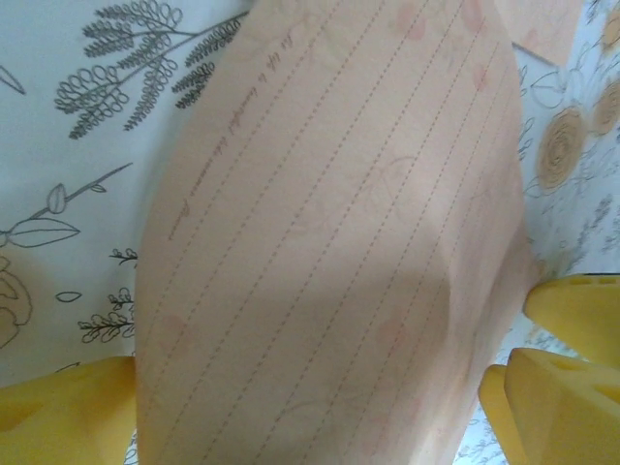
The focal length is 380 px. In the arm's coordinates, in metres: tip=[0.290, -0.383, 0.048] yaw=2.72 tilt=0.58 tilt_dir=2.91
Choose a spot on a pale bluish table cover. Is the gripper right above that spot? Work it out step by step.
Pale bluish table cover: pixel (102, 77)
Spot straight below the gripper: (286, 335)
Error right in the image ≈ -0.033 m
Error up in the image ≈ 0.069 m
Image right, in the arm's axes = (cos(yaw), sin(yaw)) = (cos(2.72), sin(2.72)) = (-0.912, 0.409)
Image up, in the arm's axes = (-sin(yaw), cos(yaw)) = (-0.409, -0.912)
Move = error right × image right + error up × image up = -0.033 × (-0.912, 0.409) + 0.069 × (-0.409, -0.912) = (0.002, -0.076) m
Target = tip + move = (0.290, -0.383) + (0.002, -0.076) = (0.292, -0.459) m
Length of the move = √(0.002² + (-0.076)²) = 0.076 m
Lined up (within 0.02 m)? 0.076 ≥ 0.02, so no
